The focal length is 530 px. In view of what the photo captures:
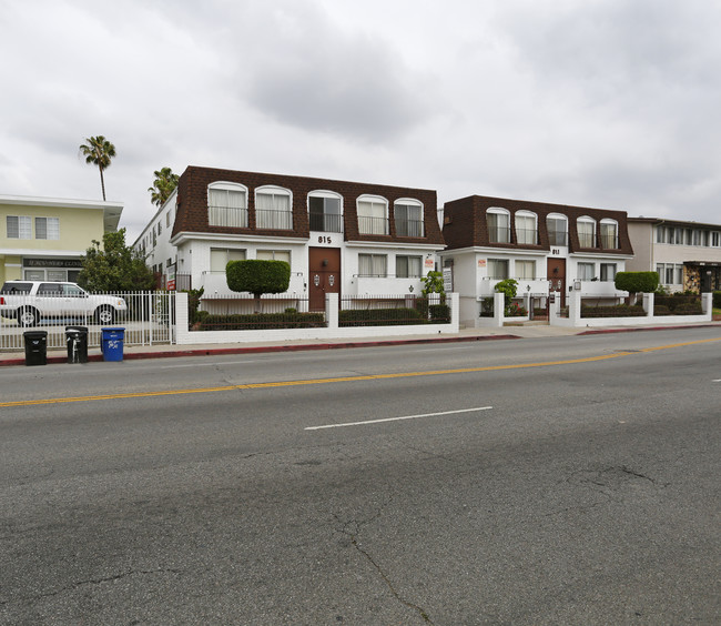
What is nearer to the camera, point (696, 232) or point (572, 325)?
point (572, 325)

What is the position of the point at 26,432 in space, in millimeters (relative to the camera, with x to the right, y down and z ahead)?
(-4046, 1442, 6355)

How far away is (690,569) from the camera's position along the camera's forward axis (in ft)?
10.7

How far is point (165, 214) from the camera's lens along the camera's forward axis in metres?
34.0

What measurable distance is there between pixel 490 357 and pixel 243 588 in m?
12.3

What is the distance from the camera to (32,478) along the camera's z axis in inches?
187

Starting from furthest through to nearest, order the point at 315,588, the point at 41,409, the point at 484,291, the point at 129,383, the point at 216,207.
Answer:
1. the point at 484,291
2. the point at 216,207
3. the point at 129,383
4. the point at 41,409
5. the point at 315,588

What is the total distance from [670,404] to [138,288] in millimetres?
30941

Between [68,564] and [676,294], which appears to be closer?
[68,564]

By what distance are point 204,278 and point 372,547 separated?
954 inches

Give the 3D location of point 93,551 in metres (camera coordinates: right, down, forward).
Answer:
(-1.73, 1.54, 3.41)

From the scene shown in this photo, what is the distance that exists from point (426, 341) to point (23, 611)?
63.0 feet

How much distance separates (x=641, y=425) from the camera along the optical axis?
21.9 feet

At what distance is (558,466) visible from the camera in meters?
5.08

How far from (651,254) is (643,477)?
139 feet

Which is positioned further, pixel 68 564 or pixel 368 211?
pixel 368 211

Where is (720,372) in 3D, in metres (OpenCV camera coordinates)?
(7.77, 1.28, 11.34)

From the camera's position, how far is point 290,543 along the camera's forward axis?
3518mm

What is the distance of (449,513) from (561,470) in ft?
5.16

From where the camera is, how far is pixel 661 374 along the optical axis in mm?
11086

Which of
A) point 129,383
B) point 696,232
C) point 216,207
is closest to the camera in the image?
point 129,383

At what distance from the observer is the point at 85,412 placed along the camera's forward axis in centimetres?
749

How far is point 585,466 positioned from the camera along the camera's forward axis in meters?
5.09
